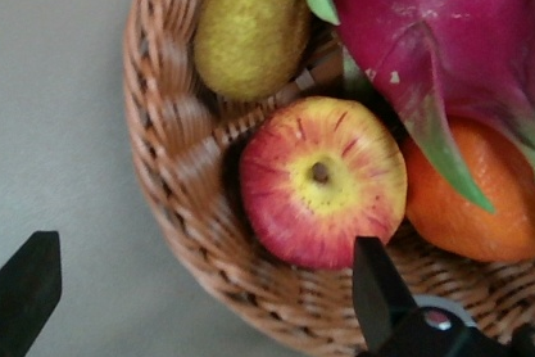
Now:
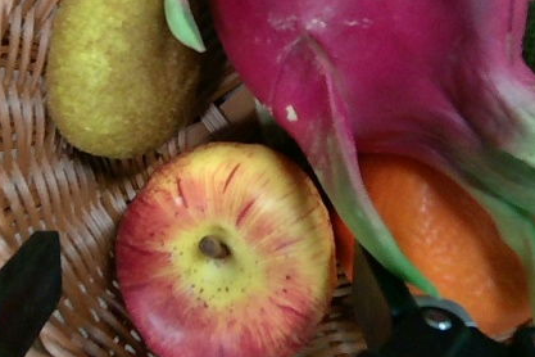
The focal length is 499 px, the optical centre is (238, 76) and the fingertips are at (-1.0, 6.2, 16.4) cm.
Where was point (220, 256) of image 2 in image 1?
[321, 180]
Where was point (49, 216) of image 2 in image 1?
[186, 138]
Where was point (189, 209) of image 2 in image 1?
[306, 142]
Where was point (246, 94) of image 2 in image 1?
[336, 62]
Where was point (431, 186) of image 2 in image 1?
[488, 144]
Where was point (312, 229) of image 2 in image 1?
[397, 165]
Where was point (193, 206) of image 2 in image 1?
[309, 139]
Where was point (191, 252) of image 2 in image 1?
[304, 173]
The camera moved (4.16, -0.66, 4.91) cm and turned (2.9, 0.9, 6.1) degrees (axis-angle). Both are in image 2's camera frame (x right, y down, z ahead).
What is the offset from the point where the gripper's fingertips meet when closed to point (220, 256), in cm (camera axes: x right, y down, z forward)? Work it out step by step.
Match in image 1: (321, 180)
Lens distortion: small
With the camera's turn undone = (321, 180) rotated by (-2.9, -0.9, -6.1) degrees = (326, 197)
Shift in x = 326 - 220 = 106 px
Pixels from centre = 326 - 238 = 88 px
Depth = (focal length * move right - pixels from centre * move ahead) / shift = (499 * 4.16 - 88 * 4.91) / 106 = (2075.84 - 432.08) / 106 = 1643.76 / 106 = 15.5 cm
Right of the camera = (x - centre x) * depth / focal length = (220 - 238) * 15.5 / 499 = -0.6 cm
Down from the camera = (y - centre y) * depth / focal length = (256 - 76) * 15.5 / 499 = 5.6 cm
From the fingertips = (right, down, depth) - fingertips = (-0.6, 5.6, 15.5) - (-1.0, 6.2, 16.4) = (0.4, -0.6, -0.9) cm
If I closed now, would that point be between the fingertips? yes
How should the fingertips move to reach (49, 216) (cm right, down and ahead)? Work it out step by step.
Match in image 1: (186, 138)
Lens distortion: small
With the camera's turn undone = (186, 138) rotated by (-2.9, -0.9, -6.1) degrees = (186, 170)
Shift in x = 186 - 49 = 137 px
Pixels from centre = 186 - 238 = -52 px
Depth = (focal length * move right - pixels from centre * move ahead) / shift = (499 * 4.16 - (-52) * 4.91) / 137 = (2075.84 - (-255.32)) / 137 = 2331.16 / 137 = 17.0 cm
Right of the camera = (x - centre x) * depth / focal length = (49 - 238) * 17.0 / 499 = -6.4 cm
Down from the camera = (y - centre y) * depth / focal length = (216 - 76) * 17.0 / 499 = 4.8 cm
From the fingertips = (right, down, depth) - fingertips = (-6.4, 4.8, 17.0) - (-1.0, 6.2, 16.4) = (-5.4, -1.4, 0.6) cm
If I closed now, would that point be between the fingertips? no
